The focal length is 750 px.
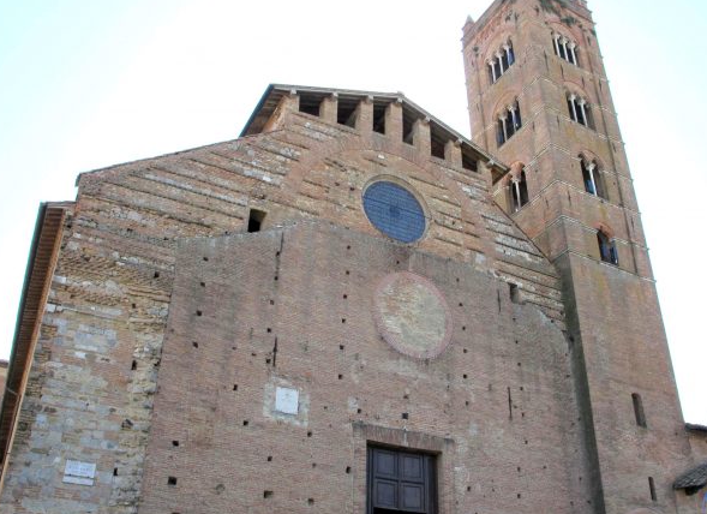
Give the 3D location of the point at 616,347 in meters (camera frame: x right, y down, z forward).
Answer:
(7.47, 2.57, 21.13)

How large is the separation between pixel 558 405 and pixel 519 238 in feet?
17.1

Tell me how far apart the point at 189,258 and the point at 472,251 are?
27.2ft

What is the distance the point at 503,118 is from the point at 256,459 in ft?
60.4

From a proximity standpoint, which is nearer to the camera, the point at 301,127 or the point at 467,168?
the point at 301,127

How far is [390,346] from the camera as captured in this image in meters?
17.7

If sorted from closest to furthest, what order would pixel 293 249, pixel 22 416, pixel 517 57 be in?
pixel 22 416, pixel 293 249, pixel 517 57

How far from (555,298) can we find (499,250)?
2153mm

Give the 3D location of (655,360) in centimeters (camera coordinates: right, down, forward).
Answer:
(886, 304, 2176)

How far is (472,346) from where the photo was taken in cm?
1893

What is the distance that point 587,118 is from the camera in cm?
2767

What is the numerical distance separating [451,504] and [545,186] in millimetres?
11933

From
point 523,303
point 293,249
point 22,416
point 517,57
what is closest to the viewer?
point 22,416

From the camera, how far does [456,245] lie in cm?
2060

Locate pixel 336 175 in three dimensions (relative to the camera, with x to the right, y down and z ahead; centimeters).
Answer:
(-44, -211, 1956)

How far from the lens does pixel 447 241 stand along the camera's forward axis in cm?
2045

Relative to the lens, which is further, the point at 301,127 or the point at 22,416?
the point at 301,127

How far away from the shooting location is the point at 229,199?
57.3 ft

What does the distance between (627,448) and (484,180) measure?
8.64 m

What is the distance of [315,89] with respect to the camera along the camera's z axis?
20695 mm

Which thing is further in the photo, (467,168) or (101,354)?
(467,168)

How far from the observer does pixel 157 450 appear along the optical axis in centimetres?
1374

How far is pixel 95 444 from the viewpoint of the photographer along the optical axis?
13325 millimetres
